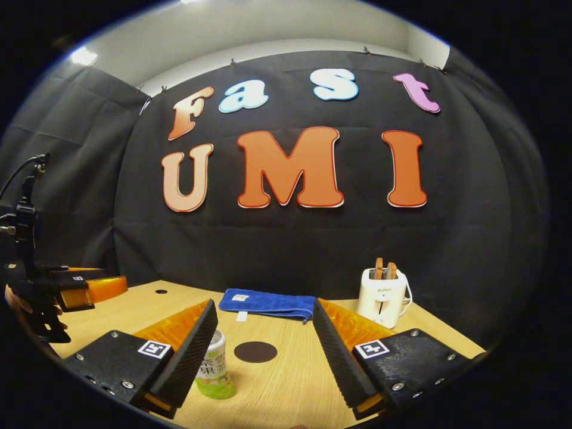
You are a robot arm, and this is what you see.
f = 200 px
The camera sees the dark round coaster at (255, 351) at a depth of 0.298 metres.
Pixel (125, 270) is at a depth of 0.647 metres.
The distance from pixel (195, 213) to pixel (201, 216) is 0.033 metres.
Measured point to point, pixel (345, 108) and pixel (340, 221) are 0.441 metres apart.
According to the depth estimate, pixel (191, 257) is 0.668 metres from the camera.
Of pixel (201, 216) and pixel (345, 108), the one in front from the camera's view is pixel (345, 108).
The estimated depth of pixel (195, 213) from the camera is 0.661 metres.
